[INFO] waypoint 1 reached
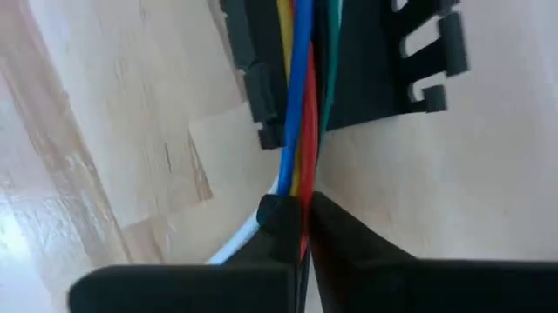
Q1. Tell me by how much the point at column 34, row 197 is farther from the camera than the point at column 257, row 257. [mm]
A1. approx. 62 millimetres

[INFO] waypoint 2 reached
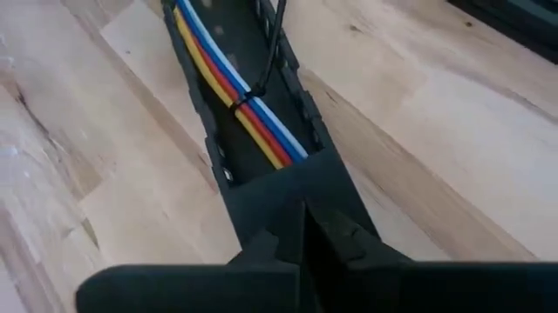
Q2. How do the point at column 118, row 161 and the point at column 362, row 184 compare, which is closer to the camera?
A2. the point at column 362, row 184

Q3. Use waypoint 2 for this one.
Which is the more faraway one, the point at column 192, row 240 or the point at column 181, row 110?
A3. the point at column 181, row 110

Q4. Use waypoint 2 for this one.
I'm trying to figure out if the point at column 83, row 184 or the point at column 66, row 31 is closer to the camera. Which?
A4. the point at column 83, row 184

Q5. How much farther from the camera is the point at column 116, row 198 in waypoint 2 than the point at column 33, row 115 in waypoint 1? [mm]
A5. 63 millimetres

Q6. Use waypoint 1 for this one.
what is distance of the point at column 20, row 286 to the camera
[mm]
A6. approx. 127 millimetres

